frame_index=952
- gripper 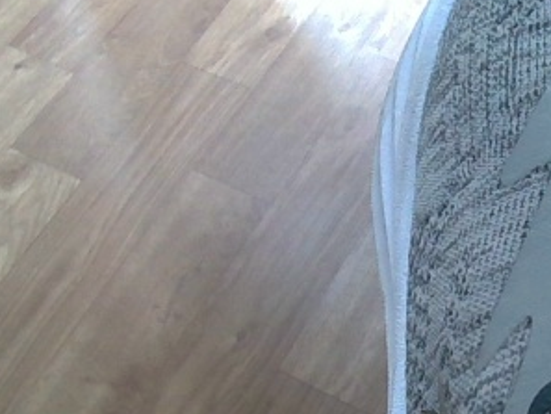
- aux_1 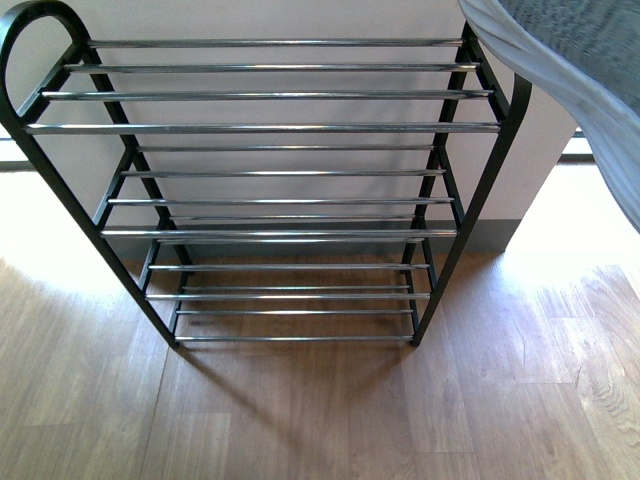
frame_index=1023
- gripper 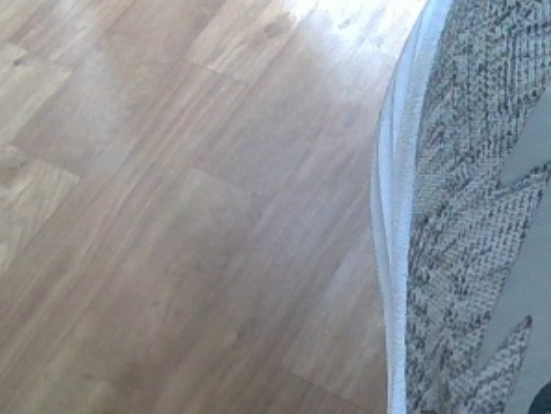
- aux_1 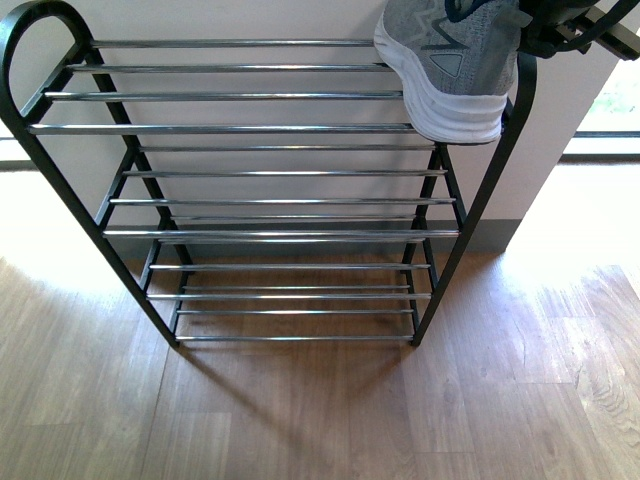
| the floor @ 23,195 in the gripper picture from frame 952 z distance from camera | 33.2 in. |
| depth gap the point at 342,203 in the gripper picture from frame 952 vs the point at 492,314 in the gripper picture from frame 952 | 27.1 in. |
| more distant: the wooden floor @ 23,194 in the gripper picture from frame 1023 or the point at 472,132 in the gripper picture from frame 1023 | The wooden floor @ 23,194 in the gripper picture from frame 1023. |
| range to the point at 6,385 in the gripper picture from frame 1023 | 28.6 in. |
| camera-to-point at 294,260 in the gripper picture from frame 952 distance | 29.4 in. |
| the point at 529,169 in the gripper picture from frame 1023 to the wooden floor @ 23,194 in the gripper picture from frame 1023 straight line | 31.6 in. |
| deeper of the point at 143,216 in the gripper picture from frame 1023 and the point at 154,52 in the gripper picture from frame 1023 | The point at 154,52 in the gripper picture from frame 1023. |
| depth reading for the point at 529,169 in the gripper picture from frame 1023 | 3.8 in. |
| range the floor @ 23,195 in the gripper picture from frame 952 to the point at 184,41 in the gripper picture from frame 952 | 10.2 in. |
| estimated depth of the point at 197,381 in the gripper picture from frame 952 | 27.4 in. |
